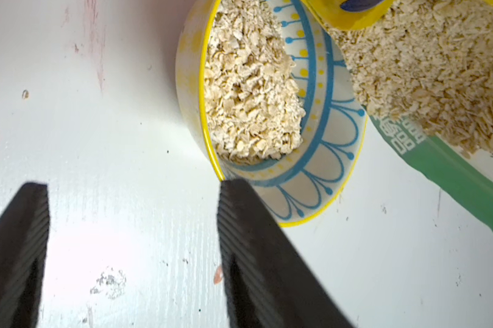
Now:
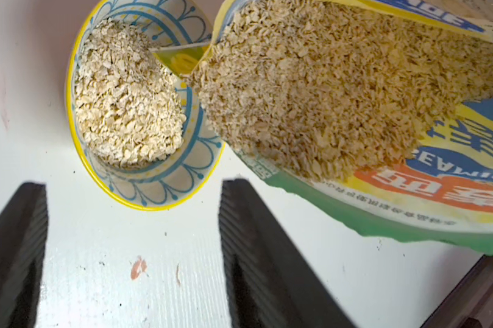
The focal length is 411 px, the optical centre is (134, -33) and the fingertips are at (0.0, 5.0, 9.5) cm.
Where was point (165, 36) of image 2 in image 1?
[292, 10]
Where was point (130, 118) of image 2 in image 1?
[254, 106]
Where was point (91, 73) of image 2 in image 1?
[218, 43]
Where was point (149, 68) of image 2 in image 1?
[280, 48]
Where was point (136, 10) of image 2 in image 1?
out of view
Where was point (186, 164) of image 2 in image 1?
[308, 172]
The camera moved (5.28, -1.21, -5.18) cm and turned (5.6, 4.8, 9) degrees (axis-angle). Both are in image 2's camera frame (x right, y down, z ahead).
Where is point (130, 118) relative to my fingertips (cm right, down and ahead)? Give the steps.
Same point in image 1: (254, 106)
Lens distortion: small
With the camera's turn undone = (254, 106) rotated by (-5.6, -4.8, -9) degrees = (245, 130)
Disparity in x = 245 − 130 = 115 px
Pixels from centre = 245 − 134 = 111 px
Depth = (focal length × move right − pixels from centre × move ahead) / disparity = (411 × 5.28 − 111 × (-5.18)) / 115 = (2170.08 − (-574.98)) / 115 = 2745.06 / 115 = 23.9 cm
Right of the camera ≈ -0.2 cm
Down from the camera ≈ 8.2 cm
Offset = (right, down, depth) − fingertips = (-0.2, 8.2, 23.9) − (0.0, 5.0, 9.5) = (-0.2, 3.2, 14.4) cm
Between the fingers? no
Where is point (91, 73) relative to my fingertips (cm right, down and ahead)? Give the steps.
Same point in image 1: (218, 43)
Lens distortion: small
With the camera's turn undone = (218, 43) rotated by (-5.6, -4.8, -9) degrees = (198, 72)
Disparity in x = 198 − 91 = 107 px
Pixels from centre = 198 − 134 = 64 px
Depth = (focal length × move right − pixels from centre × move ahead) / disparity = (411 × 5.28 − 64 × (-5.18)) / 107 = (2170.08 − (-331.52)) / 107 = 2501.6 / 107 = 23.4 cm
Right of the camera ≈ -2.4 cm
Down from the camera ≈ 5.7 cm
Offset = (right, down, depth) − fingertips = (-2.4, 5.7, 23.4) − (0.0, 5.0, 9.5) = (-2.4, 0.7, 13.9) cm
Between the fingers? no
